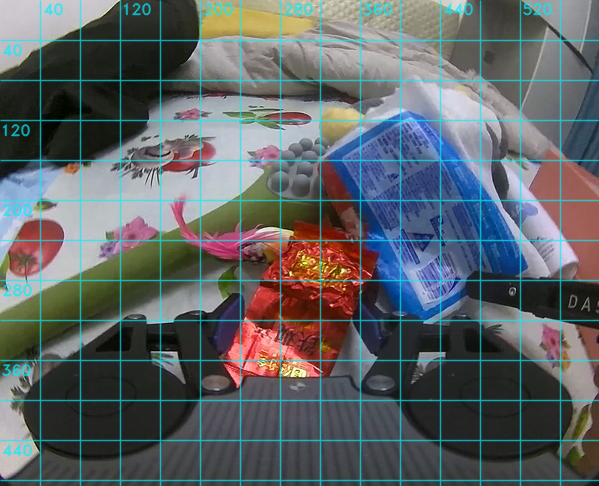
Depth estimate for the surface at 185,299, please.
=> around 17 centimetres
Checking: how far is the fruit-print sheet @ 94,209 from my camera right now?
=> around 22 centimetres
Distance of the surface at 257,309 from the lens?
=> around 14 centimetres
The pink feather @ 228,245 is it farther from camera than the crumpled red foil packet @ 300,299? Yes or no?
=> yes
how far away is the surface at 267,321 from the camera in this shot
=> around 14 centimetres
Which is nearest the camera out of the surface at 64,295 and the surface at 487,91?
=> the surface at 64,295
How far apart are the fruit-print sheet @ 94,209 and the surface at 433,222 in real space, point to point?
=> around 29 centimetres
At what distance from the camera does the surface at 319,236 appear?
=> around 16 centimetres
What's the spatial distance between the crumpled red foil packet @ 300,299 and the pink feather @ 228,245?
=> around 6 centimetres
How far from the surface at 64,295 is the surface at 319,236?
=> around 17 centimetres
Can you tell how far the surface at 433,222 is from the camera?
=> around 18 centimetres
